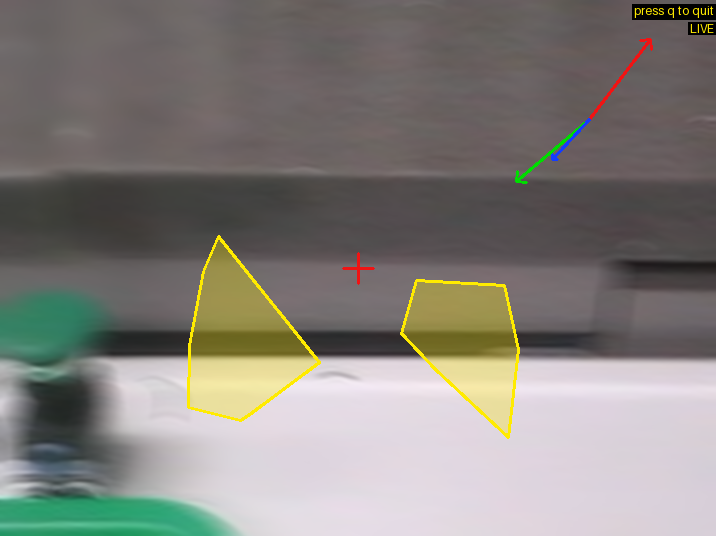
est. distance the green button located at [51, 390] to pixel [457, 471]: 15.7 cm
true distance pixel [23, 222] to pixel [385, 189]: 14.2 cm
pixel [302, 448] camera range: 53.3 cm
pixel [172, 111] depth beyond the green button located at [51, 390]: 8.9 cm
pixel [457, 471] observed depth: 52.4 cm
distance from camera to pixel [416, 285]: 56.8 cm
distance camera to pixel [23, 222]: 53.2 cm
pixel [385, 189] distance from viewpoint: 52.9 cm
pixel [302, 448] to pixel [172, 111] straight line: 15.0 cm
